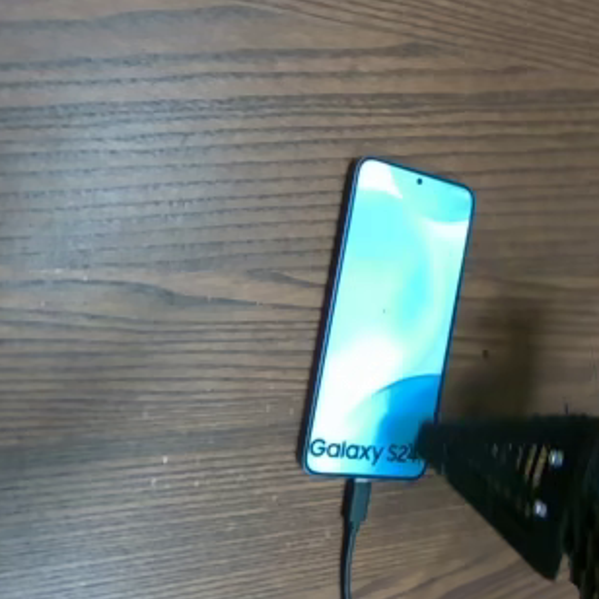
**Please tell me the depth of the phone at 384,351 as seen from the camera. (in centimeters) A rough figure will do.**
About 32 cm from the camera.

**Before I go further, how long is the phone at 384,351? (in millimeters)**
About 155 mm, I think.

